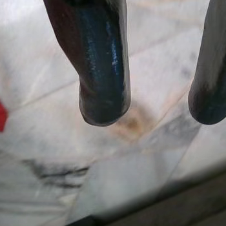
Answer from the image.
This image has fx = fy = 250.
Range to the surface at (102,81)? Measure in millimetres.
67 mm

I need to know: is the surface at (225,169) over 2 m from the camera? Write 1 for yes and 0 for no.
0

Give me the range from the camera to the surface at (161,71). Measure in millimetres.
678 mm

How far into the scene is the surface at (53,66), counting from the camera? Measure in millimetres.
645 mm

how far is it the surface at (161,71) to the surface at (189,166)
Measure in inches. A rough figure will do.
15 in

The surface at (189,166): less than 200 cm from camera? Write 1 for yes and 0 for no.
1

